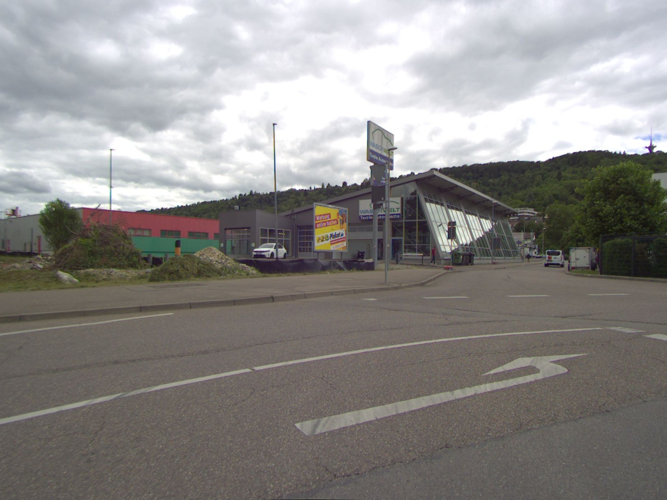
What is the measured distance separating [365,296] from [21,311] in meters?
7.65

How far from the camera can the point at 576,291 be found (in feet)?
44.8

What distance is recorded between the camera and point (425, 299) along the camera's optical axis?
1093 centimetres

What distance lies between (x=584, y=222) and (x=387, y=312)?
109ft

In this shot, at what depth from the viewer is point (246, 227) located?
2166 inches

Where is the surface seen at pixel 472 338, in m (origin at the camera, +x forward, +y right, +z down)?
(6.76, 2.25, 1.37)

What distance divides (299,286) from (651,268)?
58.4 feet

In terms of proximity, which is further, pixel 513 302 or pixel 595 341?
pixel 513 302

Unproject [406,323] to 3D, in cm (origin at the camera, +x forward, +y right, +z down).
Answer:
(783, 136, 134)

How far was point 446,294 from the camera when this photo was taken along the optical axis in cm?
1219

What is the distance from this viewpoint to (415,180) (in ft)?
147

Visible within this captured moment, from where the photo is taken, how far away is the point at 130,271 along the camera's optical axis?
17.9m

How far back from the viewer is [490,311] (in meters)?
9.68

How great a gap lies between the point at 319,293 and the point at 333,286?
1.30m

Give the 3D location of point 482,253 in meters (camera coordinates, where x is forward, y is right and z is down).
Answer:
(57.96, 20.48, 0.42)

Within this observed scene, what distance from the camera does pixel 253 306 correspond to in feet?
30.1

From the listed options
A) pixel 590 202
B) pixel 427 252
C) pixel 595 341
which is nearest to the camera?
pixel 595 341

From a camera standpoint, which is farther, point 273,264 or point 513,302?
point 273,264

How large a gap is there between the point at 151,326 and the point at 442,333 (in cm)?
500

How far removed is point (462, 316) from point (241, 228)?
48216 mm

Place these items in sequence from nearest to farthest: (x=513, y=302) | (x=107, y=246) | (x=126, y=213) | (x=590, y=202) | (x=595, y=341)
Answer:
(x=595, y=341), (x=513, y=302), (x=107, y=246), (x=590, y=202), (x=126, y=213)

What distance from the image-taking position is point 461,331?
729 cm

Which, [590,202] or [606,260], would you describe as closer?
[606,260]
